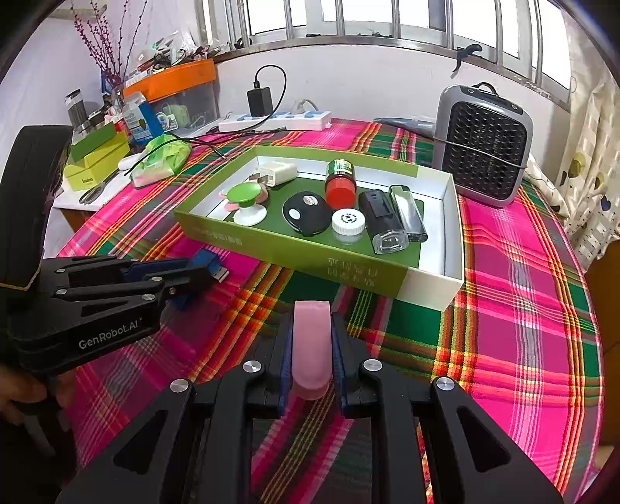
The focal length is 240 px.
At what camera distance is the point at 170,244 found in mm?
215

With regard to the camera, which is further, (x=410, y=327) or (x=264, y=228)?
(x=264, y=228)

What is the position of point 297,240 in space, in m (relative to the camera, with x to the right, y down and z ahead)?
(-0.007, -0.013, 0.151)

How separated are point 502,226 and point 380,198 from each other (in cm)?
15.3

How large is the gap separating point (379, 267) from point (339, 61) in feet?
1.946

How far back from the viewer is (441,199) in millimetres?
226

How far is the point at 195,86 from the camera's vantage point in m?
0.470

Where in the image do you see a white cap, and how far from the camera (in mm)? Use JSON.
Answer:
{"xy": [347, 223], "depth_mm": 182}

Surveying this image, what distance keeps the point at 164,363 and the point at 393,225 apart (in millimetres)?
195

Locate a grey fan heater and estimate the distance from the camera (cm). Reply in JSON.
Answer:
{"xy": [483, 143], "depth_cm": 17.7}

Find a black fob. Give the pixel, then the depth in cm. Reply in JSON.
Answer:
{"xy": [304, 213], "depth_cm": 19.7}

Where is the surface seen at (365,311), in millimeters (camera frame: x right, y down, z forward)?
(38, 34, 152)

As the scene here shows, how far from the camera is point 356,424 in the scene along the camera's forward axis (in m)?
0.104

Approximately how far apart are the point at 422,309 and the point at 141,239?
11.43 inches

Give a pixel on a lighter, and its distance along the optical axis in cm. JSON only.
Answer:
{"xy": [407, 213], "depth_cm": 19.7}

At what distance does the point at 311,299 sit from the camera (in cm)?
16.2

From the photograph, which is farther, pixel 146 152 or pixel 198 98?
pixel 198 98

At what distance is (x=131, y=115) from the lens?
0.439m

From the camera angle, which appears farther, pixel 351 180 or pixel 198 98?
pixel 198 98

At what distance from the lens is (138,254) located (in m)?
0.210

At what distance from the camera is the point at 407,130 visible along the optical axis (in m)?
0.406
